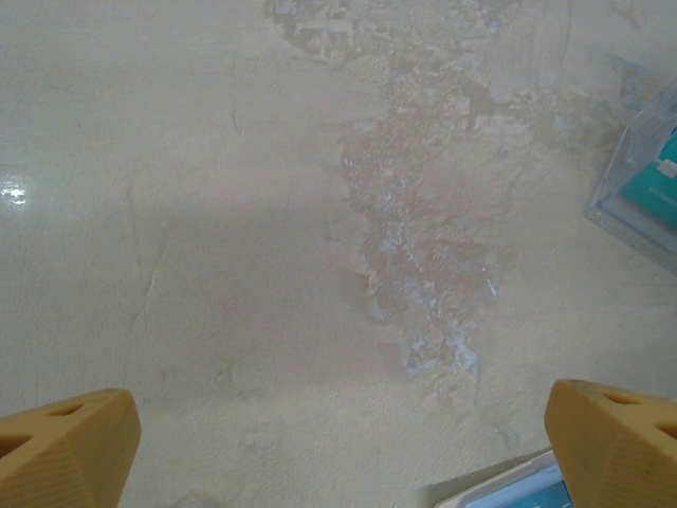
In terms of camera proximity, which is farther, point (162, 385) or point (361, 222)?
point (361, 222)

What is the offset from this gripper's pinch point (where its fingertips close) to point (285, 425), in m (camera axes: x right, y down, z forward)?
(-0.024, 0.048, 0.100)

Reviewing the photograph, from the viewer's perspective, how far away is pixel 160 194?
0.23 m

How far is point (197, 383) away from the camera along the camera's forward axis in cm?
19.5

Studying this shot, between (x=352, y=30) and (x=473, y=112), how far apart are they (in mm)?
106

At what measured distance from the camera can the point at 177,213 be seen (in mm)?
225

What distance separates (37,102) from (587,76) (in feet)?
1.25

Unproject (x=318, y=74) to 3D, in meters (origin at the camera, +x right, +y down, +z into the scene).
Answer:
(-0.010, -0.119, 0.277)

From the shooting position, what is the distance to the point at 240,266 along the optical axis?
0.22 metres

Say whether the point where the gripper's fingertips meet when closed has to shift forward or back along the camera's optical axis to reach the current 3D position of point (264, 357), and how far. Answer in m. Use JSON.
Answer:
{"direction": "forward", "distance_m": 0.110}

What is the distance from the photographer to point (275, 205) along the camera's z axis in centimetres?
23.5

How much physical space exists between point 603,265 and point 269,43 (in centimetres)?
26.1

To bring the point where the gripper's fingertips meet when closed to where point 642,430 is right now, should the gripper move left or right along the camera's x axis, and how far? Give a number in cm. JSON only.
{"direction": "right", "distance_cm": 4.9}

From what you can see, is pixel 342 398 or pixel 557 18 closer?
pixel 342 398

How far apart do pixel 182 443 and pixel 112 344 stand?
0.189ft

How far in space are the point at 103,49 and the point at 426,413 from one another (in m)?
0.29

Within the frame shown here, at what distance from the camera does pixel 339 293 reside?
0.22 m

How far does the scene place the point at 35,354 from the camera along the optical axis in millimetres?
189

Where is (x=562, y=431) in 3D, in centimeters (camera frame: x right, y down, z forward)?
(4.8, 3.8, 8.7)

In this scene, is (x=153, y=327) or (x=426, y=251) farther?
(x=426, y=251)

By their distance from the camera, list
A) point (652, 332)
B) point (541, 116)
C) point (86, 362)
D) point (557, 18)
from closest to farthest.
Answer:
point (86, 362) → point (652, 332) → point (541, 116) → point (557, 18)

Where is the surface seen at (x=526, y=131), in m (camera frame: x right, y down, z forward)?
(0.134, -0.083, 0.285)

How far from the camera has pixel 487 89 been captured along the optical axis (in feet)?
0.97

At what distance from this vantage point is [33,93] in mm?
239

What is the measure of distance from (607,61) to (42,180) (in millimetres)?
406

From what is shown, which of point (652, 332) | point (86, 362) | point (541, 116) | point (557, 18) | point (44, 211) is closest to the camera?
point (86, 362)

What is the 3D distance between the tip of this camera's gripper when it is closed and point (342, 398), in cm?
11.5
